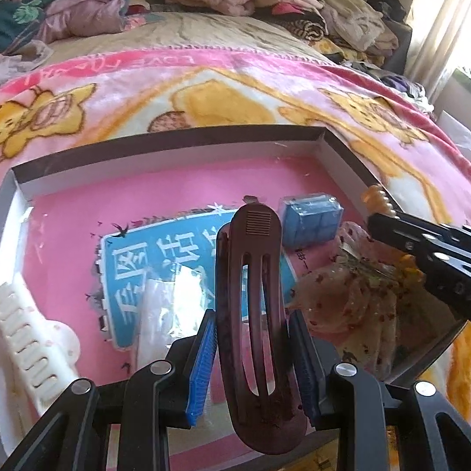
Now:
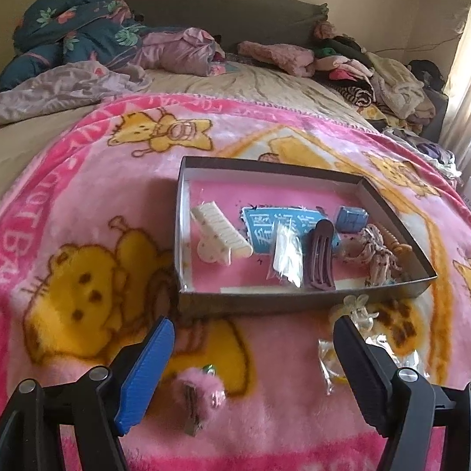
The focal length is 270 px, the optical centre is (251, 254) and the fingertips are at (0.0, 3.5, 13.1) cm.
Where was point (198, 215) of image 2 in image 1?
out of view
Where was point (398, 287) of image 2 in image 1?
[418, 366]
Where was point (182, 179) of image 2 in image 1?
[8, 210]
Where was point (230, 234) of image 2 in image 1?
[38, 358]
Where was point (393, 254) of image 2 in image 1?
[398, 283]
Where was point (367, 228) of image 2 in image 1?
[343, 235]
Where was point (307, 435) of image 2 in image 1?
out of view
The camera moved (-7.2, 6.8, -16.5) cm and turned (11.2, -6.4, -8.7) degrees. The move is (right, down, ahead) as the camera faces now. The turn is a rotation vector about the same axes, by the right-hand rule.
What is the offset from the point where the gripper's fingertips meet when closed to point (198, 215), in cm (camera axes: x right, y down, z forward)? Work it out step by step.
In image 1: out of view, so can't triangulate
Depth by eye ≈ 26.1 cm
Right of the camera ≈ -5.3 cm
Down from the camera ≈ -3.9 cm
Offset = (right, down, depth) − fingertips = (-5.3, -3.9, 26.1) − (0.0, 3.5, 13.1) = (-5.3, -7.4, 13.0) cm
Between the fingers? no
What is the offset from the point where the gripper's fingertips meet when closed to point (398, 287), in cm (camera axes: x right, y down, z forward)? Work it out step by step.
In image 1: (418, 366)
Lens distortion: too large to triangulate
Depth by eye ≈ 25.5 cm
Right of the camera ≈ 15.6 cm
Down from the camera ≈ 3.5 cm
Offset = (right, down, depth) − fingertips = (15.6, 3.5, 25.5) − (0.0, 3.5, 13.1) = (15.6, 0.0, 12.4) cm
Between the fingers? no
